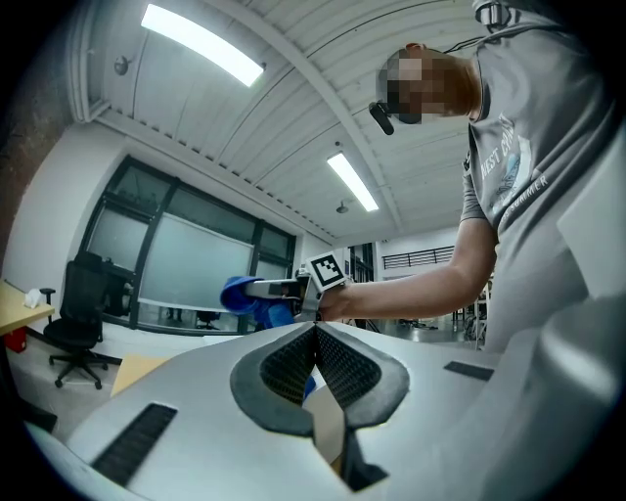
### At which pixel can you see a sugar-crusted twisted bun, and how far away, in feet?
No sugar-crusted twisted bun visible

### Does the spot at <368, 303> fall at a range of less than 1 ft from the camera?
Yes

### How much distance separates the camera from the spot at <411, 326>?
13.7 ft

